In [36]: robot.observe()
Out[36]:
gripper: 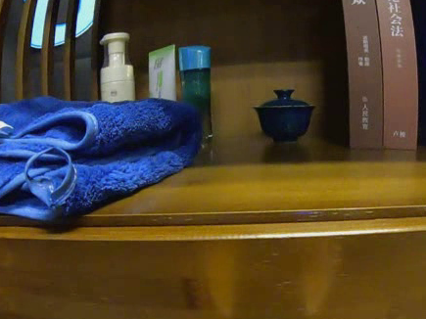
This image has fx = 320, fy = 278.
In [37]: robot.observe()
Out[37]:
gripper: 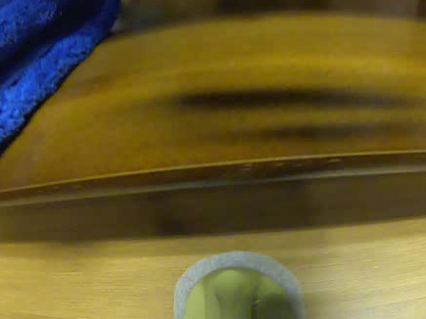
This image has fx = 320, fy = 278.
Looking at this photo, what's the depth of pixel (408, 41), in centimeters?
~13.0 centimeters
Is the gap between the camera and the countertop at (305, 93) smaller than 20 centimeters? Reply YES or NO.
YES
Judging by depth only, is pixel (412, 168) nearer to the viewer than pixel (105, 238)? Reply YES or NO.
YES
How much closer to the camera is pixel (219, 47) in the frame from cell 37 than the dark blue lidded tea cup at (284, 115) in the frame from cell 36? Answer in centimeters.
21.5 centimeters
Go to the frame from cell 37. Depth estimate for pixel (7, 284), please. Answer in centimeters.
~19.6 centimeters
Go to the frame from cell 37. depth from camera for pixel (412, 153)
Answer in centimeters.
~8.2 centimeters
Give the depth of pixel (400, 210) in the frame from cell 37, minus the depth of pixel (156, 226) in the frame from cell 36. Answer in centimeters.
3.2 centimeters
